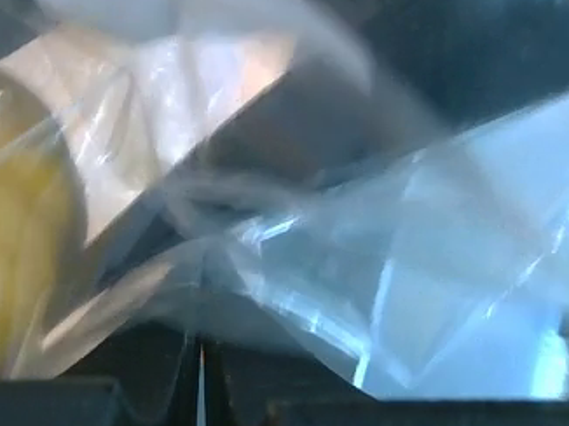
Q: I wonder if pixel (262, 376) is further away from the camera than pixel (292, 418). Yes or no?
A: yes
Q: Let me know the depth of pixel (554, 423).
A: 3.5 centimeters
Q: How far away does pixel (255, 341) sit from the point where this was shot?
A: 9.7 centimeters
Q: Of the two, pixel (56, 402) and pixel (295, 367), which is closest to the camera?
A: pixel (56, 402)
